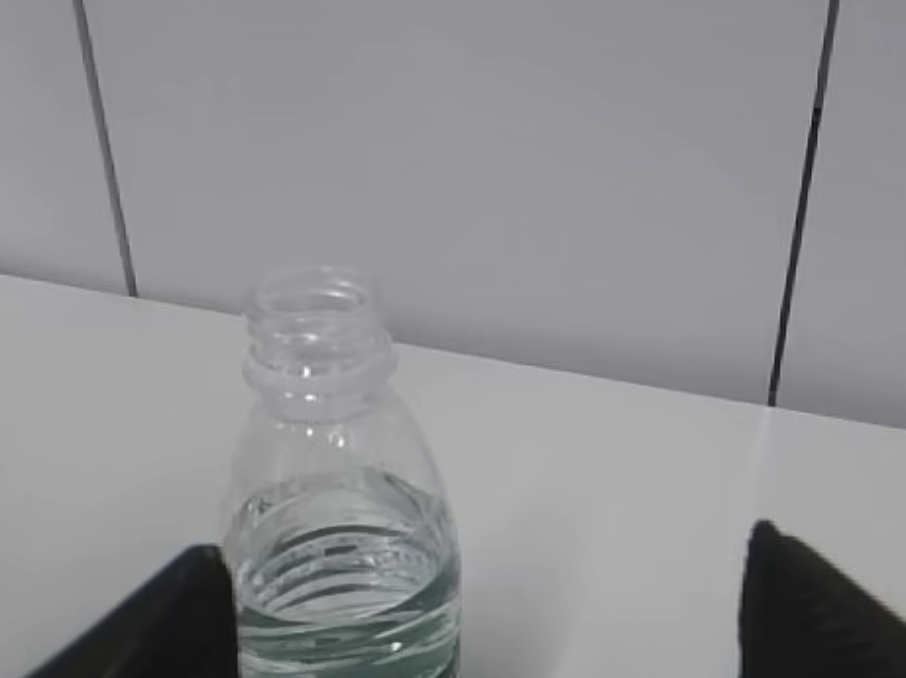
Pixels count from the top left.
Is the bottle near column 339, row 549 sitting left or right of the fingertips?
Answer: Left, that's it.
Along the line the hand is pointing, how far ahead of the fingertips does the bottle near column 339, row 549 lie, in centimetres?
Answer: I'd say 8.8 centimetres.
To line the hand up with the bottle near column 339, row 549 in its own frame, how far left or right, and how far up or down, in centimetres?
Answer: You'd move 3.3 centimetres to the left and 5.3 centimetres down.
